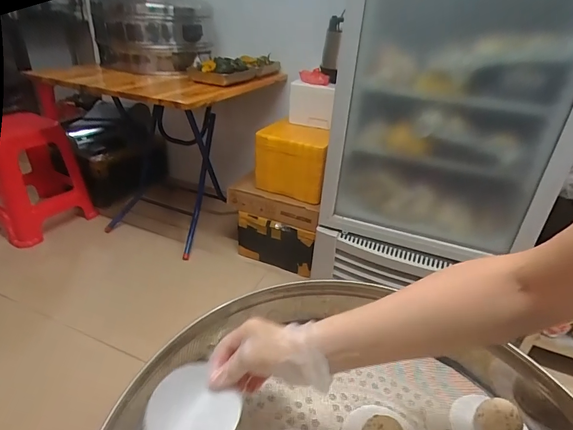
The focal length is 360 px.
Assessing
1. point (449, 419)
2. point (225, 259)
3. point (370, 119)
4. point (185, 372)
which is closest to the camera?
point (185, 372)

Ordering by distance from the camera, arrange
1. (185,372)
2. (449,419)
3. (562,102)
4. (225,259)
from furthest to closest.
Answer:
(225,259)
(562,102)
(449,419)
(185,372)

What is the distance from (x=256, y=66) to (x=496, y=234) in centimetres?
112.0

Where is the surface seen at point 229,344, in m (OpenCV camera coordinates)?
(-0.066, 0.151, 0.425)

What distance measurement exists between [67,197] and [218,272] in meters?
0.830

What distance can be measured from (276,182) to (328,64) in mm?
491

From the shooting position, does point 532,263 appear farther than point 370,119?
No

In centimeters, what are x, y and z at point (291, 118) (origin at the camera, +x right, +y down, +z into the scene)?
(2.3, -40.0, 150.5)

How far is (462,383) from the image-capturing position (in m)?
0.512

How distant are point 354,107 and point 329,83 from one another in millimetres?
390

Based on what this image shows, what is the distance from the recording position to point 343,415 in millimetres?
463

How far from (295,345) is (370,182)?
3.061 ft

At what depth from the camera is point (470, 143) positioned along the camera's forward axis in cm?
105.9

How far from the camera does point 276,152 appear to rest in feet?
4.532

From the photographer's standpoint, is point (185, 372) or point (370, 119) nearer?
point (185, 372)

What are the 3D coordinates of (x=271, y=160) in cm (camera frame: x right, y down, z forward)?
(-5.7, -21.3, 141.4)

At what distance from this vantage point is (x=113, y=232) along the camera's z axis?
172.1 centimetres

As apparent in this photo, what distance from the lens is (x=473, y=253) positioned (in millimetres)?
1133

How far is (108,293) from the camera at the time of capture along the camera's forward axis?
143.9 cm

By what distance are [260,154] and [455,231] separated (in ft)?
2.496

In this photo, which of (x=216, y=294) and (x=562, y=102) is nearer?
(x=562, y=102)

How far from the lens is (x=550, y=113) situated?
3.121 ft

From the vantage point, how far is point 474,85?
3.306 feet
